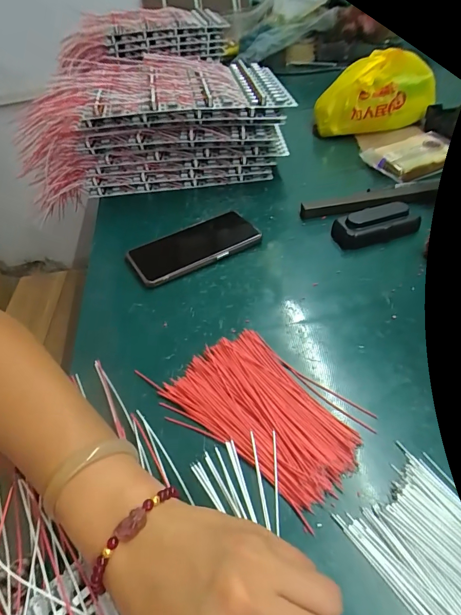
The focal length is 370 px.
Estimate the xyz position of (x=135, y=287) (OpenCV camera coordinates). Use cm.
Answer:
(-11.2, -2.3, 43.3)

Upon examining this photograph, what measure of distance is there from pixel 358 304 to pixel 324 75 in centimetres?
70.1

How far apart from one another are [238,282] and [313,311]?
0.094 metres

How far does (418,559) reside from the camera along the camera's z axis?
0.753 feet

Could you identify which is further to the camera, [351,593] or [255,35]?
[255,35]

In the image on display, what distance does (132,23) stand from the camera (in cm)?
83.3

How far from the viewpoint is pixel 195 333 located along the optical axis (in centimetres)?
37.8

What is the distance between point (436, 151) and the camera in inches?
22.18

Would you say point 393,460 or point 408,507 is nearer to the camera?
point 408,507

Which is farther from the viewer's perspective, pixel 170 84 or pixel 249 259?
pixel 170 84

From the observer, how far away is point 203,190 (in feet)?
1.925

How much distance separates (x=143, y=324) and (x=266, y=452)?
185mm

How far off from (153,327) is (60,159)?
0.370 m

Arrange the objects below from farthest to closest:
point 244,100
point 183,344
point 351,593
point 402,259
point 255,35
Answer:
point 255,35 > point 244,100 > point 402,259 > point 183,344 > point 351,593

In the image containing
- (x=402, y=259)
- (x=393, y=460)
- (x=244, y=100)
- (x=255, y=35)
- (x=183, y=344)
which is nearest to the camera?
(x=393, y=460)

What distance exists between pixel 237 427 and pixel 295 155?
450mm

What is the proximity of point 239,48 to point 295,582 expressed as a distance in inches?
42.16

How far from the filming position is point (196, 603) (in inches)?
6.48

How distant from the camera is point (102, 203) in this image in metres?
0.594

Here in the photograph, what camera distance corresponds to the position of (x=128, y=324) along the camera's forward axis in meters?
0.392

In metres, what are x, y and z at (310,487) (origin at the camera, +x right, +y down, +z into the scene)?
(0.058, 0.129, 0.264)

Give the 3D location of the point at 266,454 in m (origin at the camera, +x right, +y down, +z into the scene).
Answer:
(0.028, 0.112, 0.282)

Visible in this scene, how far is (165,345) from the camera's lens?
0.367 metres
